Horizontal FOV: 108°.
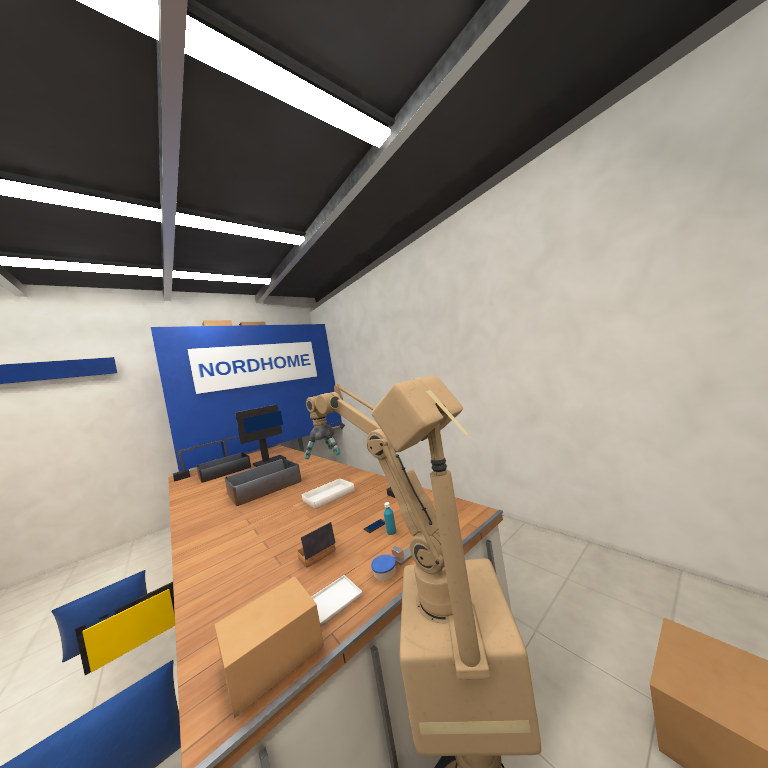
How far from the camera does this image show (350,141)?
7.936 ft

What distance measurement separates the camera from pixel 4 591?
3482mm

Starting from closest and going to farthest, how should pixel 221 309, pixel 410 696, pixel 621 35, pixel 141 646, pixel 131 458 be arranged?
pixel 410 696 < pixel 621 35 < pixel 141 646 < pixel 131 458 < pixel 221 309

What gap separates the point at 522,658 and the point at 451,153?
3.636m

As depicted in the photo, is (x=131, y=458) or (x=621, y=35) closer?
(x=621, y=35)

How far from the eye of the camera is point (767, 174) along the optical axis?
63.91 inches

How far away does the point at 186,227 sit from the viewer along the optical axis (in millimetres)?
3203

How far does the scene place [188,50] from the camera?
1.531 meters

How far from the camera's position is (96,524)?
4.080m

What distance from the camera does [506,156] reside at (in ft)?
9.593

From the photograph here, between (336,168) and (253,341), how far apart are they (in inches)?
129.87

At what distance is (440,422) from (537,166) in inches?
119.03

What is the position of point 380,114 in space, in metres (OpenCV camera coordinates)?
(-0.027, -2.081, 2.140)

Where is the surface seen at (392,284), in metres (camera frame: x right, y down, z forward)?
(0.128, -1.500, 4.177)

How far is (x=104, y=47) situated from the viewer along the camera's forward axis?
1544 millimetres

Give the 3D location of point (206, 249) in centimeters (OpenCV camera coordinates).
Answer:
(-238.7, -180.9, 372.7)

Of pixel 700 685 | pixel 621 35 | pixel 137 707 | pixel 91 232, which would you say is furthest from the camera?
pixel 91 232

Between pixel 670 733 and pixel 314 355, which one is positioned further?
pixel 314 355

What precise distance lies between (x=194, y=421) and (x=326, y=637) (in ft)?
14.355

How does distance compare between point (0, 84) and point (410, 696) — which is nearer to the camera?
point (410, 696)

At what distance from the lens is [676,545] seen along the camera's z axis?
2.171m

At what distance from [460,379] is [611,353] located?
1521 mm

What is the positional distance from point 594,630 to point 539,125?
4115 millimetres
